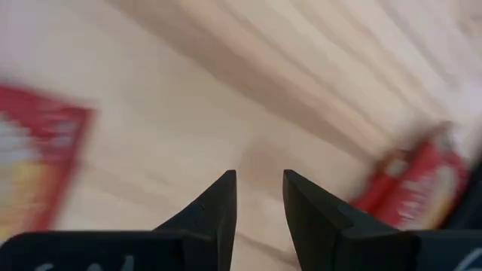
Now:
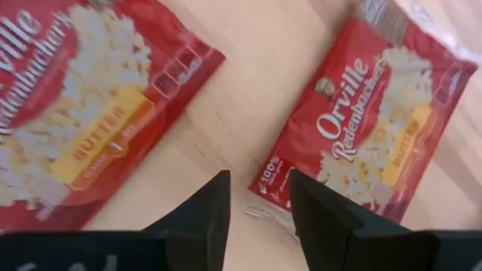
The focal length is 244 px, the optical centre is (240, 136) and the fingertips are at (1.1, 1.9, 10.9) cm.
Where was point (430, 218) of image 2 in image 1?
[313, 175]
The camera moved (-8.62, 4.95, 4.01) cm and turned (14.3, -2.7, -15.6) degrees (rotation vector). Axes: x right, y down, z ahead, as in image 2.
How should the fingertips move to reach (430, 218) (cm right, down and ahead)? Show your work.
Same point in image 1: (313, 175)
Lens distortion: small
With the camera's turn undone = (313, 175) rotated by (-14.3, 2.7, 15.6) degrees = (309, 264)
Disparity in x = 309 - 430 = -121 px
Pixels from centre = 309 - 240 = 69 px
Depth = (focal length * move right - pixels from centre * move ahead) / disparity = (244 * (-8.62) - 69 * 4.01) / (-121) = (-2103.28 - 276.69) / (-121) = -2379.97 / (-121) = 19.7 cm
Right of the camera ~ 15.6 cm
Down from the camera ~ 6.7 cm
From the fingertips = (right, down, depth) - fingertips = (15.6, 6.7, 19.7) - (1.1, 1.9, 10.9) = (14.5, 4.8, 8.8) cm
Between the fingers? no
